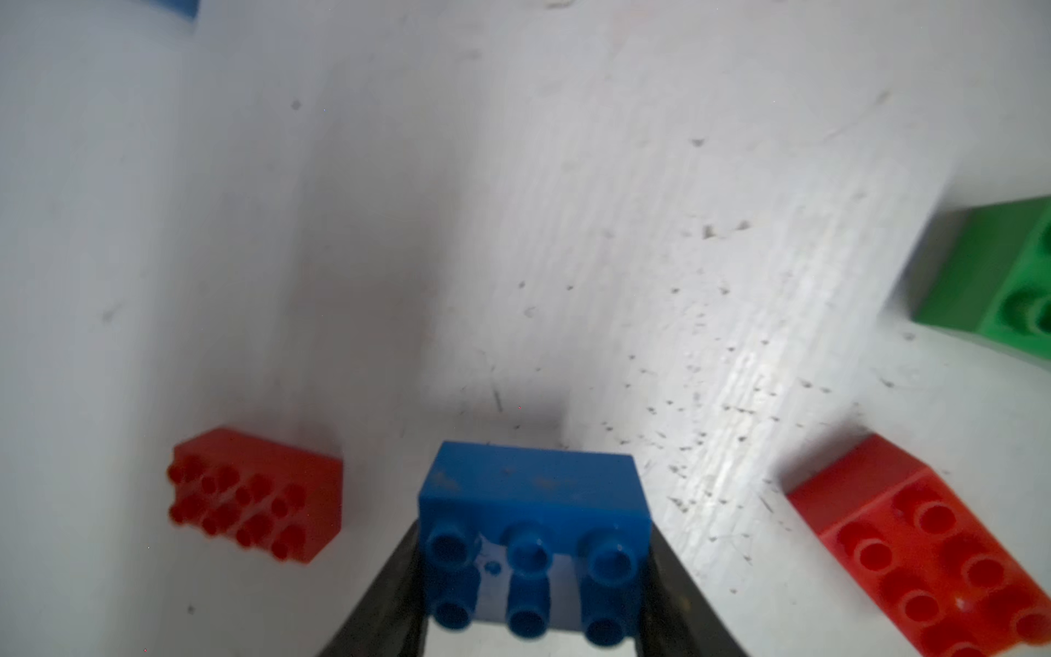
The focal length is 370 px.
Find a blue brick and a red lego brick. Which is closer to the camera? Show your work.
Blue brick: at (534, 521), depth ~ 7.4 cm
Red lego brick: at (260, 491), depth ~ 13.9 cm
Comparison: 7.4 < 13.9
Closer to the camera: blue brick
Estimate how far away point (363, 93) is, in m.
0.13
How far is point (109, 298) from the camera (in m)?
0.17
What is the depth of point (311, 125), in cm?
13.6
